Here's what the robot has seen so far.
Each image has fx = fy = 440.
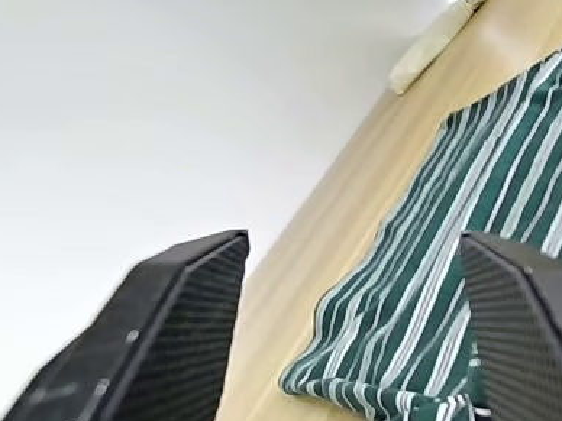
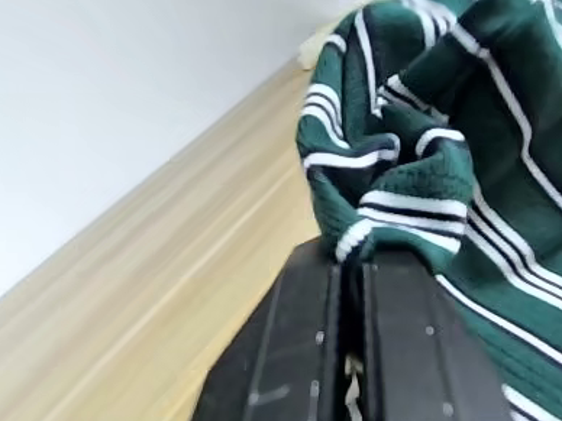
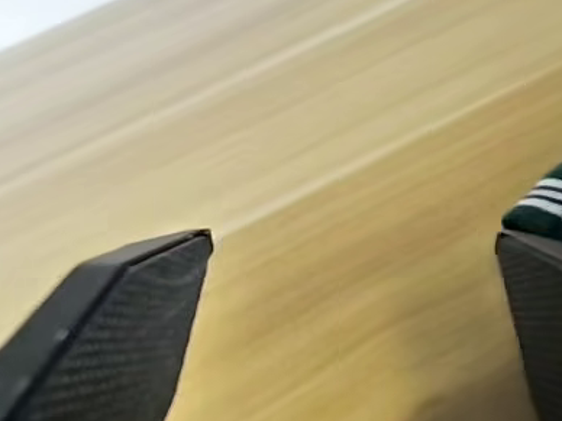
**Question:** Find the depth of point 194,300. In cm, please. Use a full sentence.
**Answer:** Point 194,300 has a depth from the camera of 9.7 centimetres.

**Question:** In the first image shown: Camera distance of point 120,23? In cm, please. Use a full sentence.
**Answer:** Point 120,23 lies at roughly 73.1 centimetres from the camera.

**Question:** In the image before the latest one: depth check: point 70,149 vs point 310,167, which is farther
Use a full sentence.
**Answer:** Ranking point 70,149 and point 310,167 by depth, the farther comes out as point 70,149.

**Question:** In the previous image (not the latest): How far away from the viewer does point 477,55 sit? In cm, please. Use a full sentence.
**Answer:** The image puts point 477,55 at a depth of 9.6 centimetres.

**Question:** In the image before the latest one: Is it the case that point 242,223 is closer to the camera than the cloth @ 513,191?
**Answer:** no

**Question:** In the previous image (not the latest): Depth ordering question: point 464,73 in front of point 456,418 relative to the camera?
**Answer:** no

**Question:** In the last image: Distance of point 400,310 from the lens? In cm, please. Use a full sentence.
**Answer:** The distance from the camera to point 400,310 comes out to 11.4 centimetres.

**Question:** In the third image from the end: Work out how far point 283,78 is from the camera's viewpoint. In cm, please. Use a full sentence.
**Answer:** The range from the camera to point 283,78 is 80.1 centimetres.

